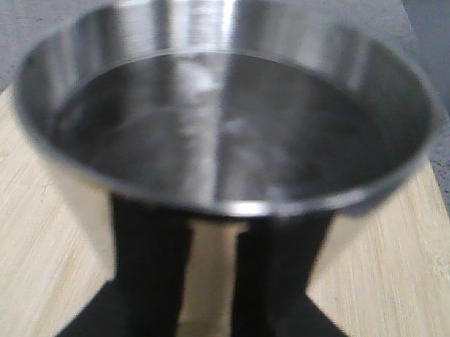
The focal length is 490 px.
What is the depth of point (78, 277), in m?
0.22
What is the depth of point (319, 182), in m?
0.10
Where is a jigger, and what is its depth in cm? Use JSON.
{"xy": [227, 123], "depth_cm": 10.7}
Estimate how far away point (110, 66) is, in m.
0.10
